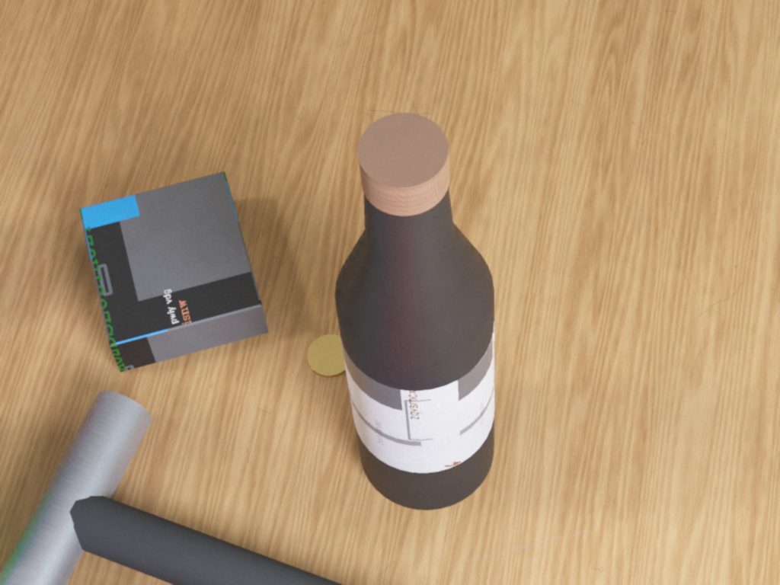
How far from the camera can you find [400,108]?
2.806ft

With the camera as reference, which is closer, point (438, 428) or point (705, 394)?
point (438, 428)

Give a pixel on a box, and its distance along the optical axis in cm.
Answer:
[172,272], 78.3 cm

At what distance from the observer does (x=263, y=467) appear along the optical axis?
2.492 feet

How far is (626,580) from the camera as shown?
2.376 feet

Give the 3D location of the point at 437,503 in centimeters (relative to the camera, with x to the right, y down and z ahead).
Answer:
(2.1, 9.2, 74.0)

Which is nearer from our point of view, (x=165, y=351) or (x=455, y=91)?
(x=165, y=351)

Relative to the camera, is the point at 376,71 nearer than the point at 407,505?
No

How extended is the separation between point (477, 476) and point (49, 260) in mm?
238

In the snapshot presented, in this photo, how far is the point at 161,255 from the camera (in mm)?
788

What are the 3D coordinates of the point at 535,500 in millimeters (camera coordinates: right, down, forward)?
(63, 91, 745)

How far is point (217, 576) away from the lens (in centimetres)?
70.9

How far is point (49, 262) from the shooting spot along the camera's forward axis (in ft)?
2.69

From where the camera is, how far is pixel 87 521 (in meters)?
0.72

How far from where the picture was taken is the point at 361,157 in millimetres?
560

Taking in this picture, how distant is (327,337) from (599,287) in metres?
0.13

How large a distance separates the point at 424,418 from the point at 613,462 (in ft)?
0.40

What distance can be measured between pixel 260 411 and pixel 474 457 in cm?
11.1
